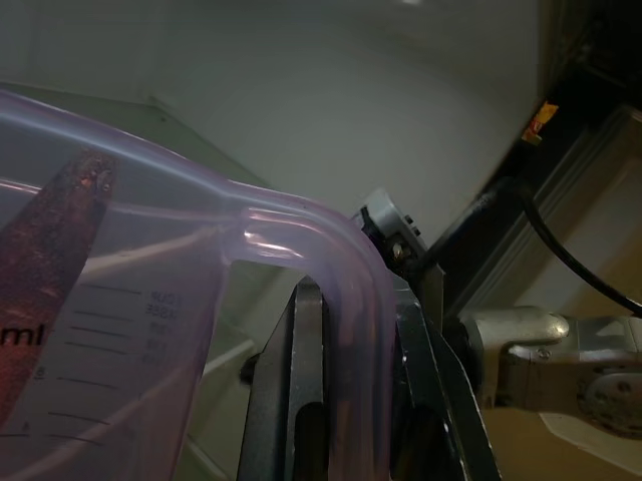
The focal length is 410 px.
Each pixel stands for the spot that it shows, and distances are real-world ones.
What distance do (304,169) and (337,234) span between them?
0.32 metres

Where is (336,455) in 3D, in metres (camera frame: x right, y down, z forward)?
(0.002, 0.039, 0.073)

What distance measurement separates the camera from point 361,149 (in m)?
0.37

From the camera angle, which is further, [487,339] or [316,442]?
[487,339]

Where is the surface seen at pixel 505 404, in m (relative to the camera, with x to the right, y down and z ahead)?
(0.105, 0.097, 0.238)

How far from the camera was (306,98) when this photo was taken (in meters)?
0.38

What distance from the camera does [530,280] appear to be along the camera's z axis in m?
0.34

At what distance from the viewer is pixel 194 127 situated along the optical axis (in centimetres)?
43.6

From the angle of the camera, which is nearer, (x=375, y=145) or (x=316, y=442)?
(x=316, y=442)

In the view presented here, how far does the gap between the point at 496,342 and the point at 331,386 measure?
18.7 cm

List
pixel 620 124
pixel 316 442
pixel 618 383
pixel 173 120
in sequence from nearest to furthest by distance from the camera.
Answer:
pixel 316 442
pixel 618 383
pixel 620 124
pixel 173 120

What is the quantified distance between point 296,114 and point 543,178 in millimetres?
222

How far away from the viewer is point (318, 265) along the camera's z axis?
0.09m

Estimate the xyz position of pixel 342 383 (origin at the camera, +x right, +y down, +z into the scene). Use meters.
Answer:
(0.003, 0.026, 0.075)

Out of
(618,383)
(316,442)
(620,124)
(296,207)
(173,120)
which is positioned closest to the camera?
(316,442)

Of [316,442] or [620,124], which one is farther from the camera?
[620,124]

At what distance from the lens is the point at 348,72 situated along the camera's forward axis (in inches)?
14.49

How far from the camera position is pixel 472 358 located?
0.24 meters

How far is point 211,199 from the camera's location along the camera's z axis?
9.3 centimetres

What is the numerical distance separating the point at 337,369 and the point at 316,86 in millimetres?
348

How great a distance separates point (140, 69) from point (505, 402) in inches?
17.76

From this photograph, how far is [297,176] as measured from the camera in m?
0.40

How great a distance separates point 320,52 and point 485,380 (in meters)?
0.31
